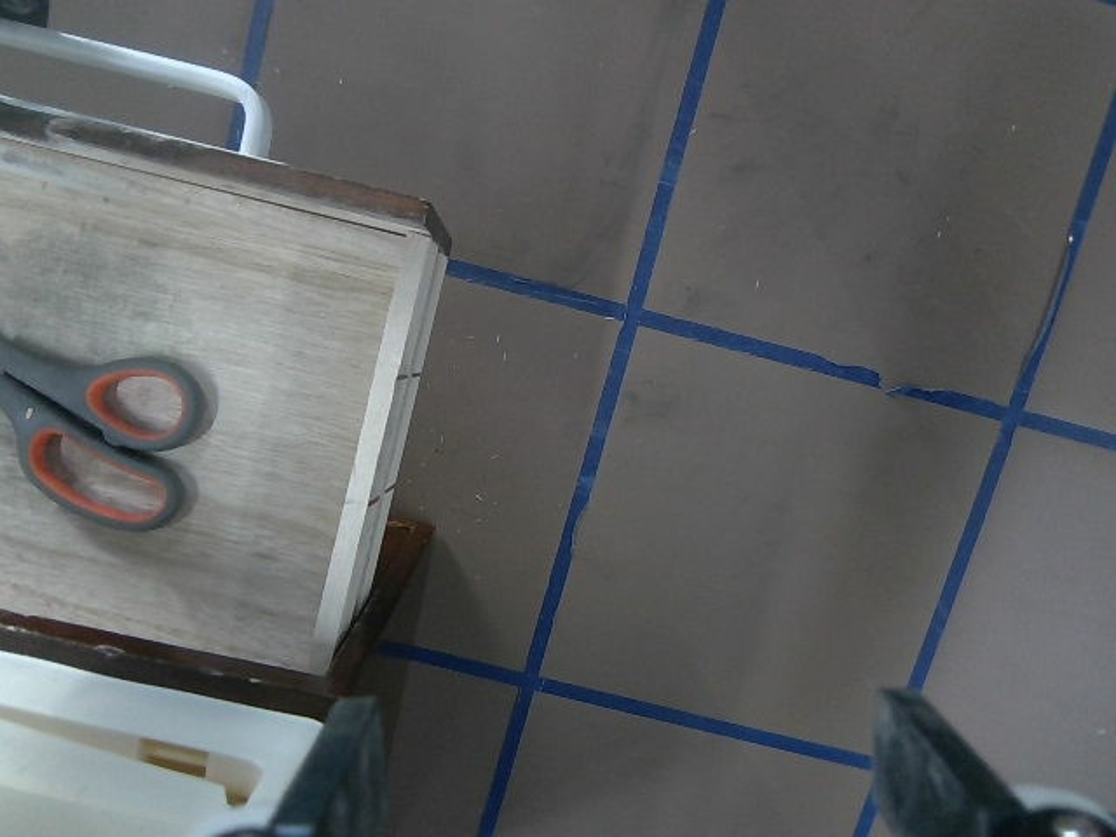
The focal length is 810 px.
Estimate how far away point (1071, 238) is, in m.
0.467
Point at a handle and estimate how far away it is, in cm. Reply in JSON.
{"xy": [142, 496], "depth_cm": 36.2}
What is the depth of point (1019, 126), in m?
0.456
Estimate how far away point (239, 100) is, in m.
0.319
